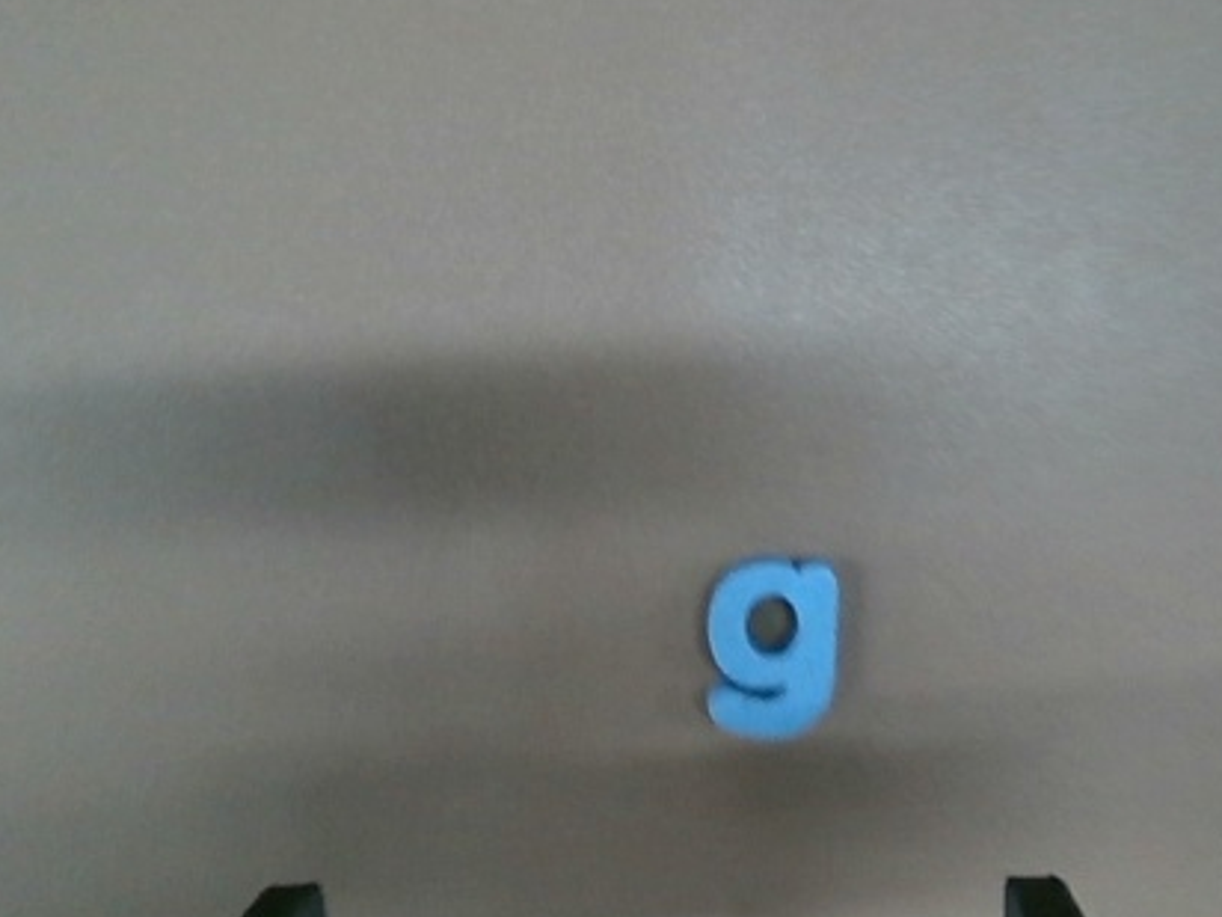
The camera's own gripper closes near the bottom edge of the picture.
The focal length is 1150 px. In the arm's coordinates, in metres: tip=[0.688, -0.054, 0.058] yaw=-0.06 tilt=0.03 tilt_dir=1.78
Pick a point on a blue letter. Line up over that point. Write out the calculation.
Blue letter: pixel (775, 695)
Where the gripper would land: (688, 760)
Error right in the image ≈ 0.017 m
Error up in the image ≈ 0.013 m
Image right, in the arm's axes = (cos(yaw), sin(yaw)) = (cos(-0.06), sin(-0.06)) = (0.998, -0.060)
Image up, in the arm's axes = (-sin(yaw), cos(yaw)) = (0.060, 0.998)
Move = error right × image right + error up × image up = 0.017 × (0.998, -0.060) + 0.013 × (0.060, 0.998) = (0.018, 0.012) m
New position = tip + move = (0.688, -0.054) + (0.018, 0.012) = (0.706, -0.042) m
Distance to move = √(0.018² + 0.012²) = 0.022 m
Lined up before moving (within 0.02 m)? 0.022 ≥ 0.02, so no
